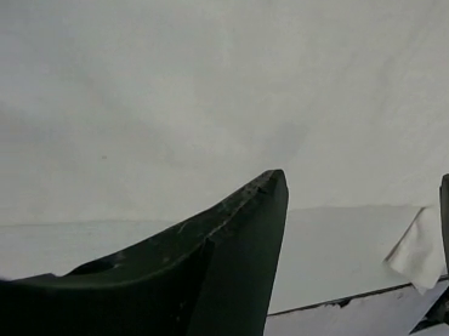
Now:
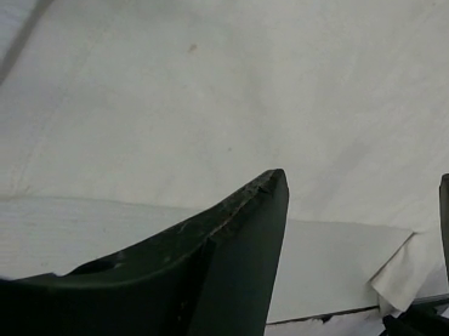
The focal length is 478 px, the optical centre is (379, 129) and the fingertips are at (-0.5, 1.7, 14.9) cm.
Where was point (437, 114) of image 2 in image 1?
[387, 80]
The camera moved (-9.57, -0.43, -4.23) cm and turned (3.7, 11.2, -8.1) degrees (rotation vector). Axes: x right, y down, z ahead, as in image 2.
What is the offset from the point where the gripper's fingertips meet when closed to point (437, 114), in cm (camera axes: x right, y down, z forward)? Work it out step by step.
Match in image 1: (387, 80)
Lens distortion: small
Corrected for the turn = (387, 80) rotated by (-3.7, -11.2, 8.1) degrees = (298, 106)
Shift in x = 298 - 437 = -139 px
Pixels from centre = 298 - 379 = -81 px
Depth = (focal length × move right - pixels from centre × move ahead) / shift = (478 × (-9.57) - (-81) × (-4.23)) / (-139) = (-4574.46 - 342.63) / (-139) = -4917.09 / (-139) = 35.4 cm
Right of the camera = (x - centre x) × depth / focal length = (437 - 379) × 35.4 / 478 = 4.3 cm
Down from the camera = (y - centre y) × depth / focal length = (114 - 129) × 35.4 / 478 = -1.1 cm
From the fingertips = (right, down, depth) - fingertips = (4.3, -1.1, 35.4) - (-0.5, 1.7, 14.9) = (4.8, -2.8, 20.5) cm
Between the fingers? no
